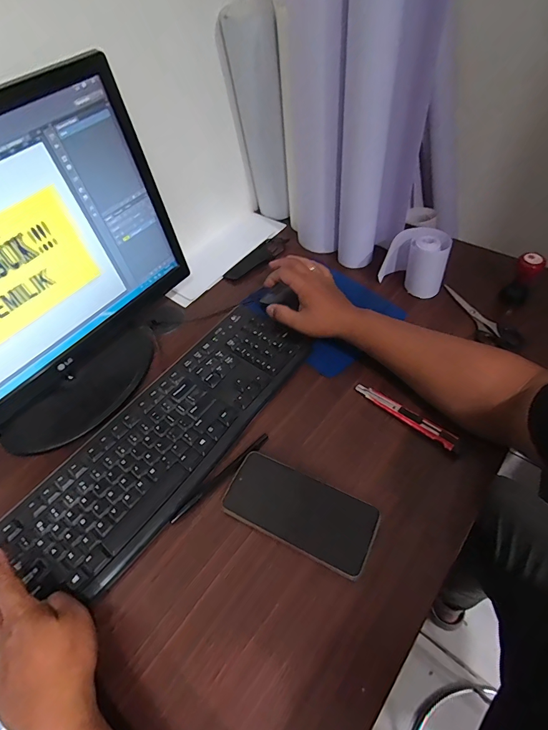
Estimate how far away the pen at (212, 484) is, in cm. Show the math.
Opposite edges: (170, 521), (268, 437)
Physical size across the line of sight ≈ 15.4 cm
Apparent size = sqrt((268 - 170)^2 + (521 - 437)^2) = 129 px
Focal length ≈ 380 px
Distance from the camera = focal length * physical size / apparent size = 380 * 15.4 / 129 = 45.4 cm
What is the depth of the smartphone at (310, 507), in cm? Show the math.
Opposite edges: (233, 478), (371, 547)
Physical size across the line of sight ≈ 17.0 cm
Apparent size = sqrt((371 - 233)^2 + (547 - 478)^2) = 154 px
Distance from the camera = focal length * physical size / apparent size = 380 * 17.0 / 154 = 41.9 cm
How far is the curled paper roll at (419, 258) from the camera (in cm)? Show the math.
Opposite edges: (439, 229), (412, 296)
Physical size across the line of sight ≈ 11.3 cm
Apparent size = sqrt((439 - 412)^2 + (296 - 229)^2) = 72 px
Distance from the camera = focal length * physical size / apparent size = 380 * 11.3 / 72 = 59.6 cm
